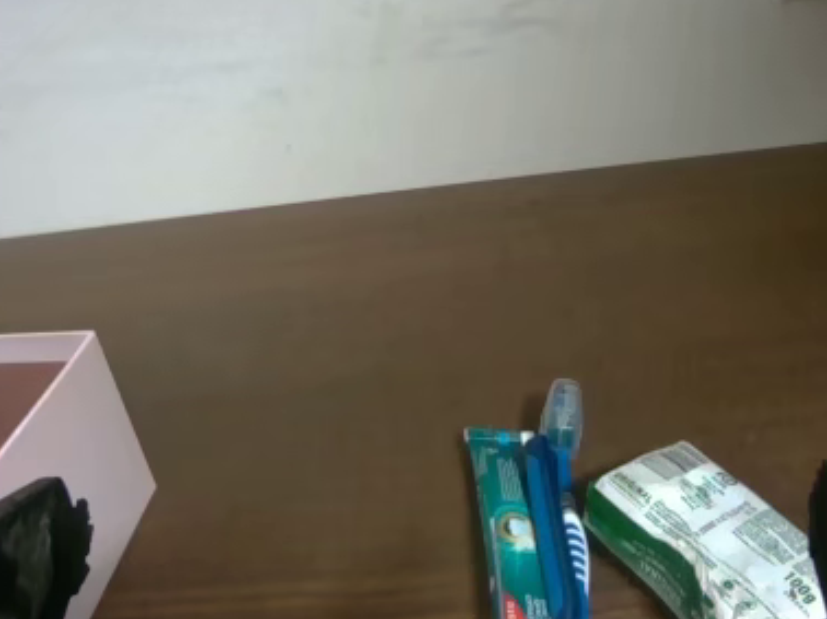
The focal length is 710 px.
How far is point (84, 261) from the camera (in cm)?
57.2
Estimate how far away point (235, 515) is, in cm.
32.3
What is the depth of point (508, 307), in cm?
45.0
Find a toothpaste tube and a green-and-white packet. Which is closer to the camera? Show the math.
Toothpaste tube: at (497, 445), depth ≈ 32.8 cm
Green-and-white packet: at (716, 552), depth ≈ 24.4 cm
Compare the depths: 24.4 < 32.8
Answer: green-and-white packet
